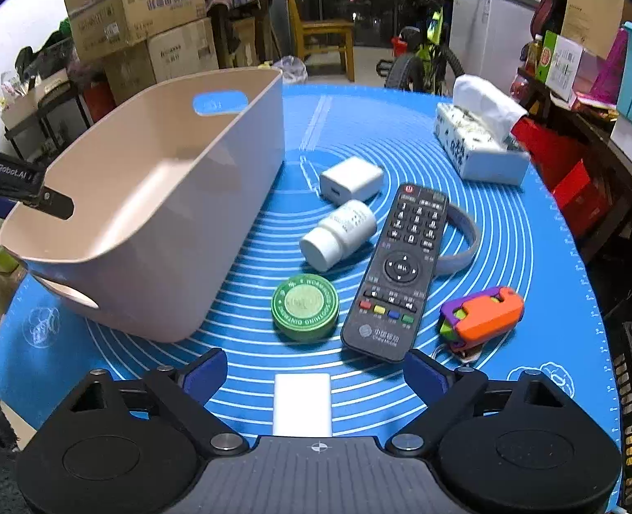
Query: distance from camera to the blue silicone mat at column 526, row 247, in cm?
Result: 26.0 centimeters.
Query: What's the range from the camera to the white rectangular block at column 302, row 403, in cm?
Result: 16.3 centimeters.
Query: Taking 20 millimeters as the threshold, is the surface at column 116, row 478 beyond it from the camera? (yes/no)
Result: Yes.
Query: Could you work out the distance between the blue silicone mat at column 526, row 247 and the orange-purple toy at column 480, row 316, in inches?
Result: 5.3 inches.
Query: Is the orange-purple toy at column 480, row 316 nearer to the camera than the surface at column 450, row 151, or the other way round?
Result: The orange-purple toy at column 480, row 316.
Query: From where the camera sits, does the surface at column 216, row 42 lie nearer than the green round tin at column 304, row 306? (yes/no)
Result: No.
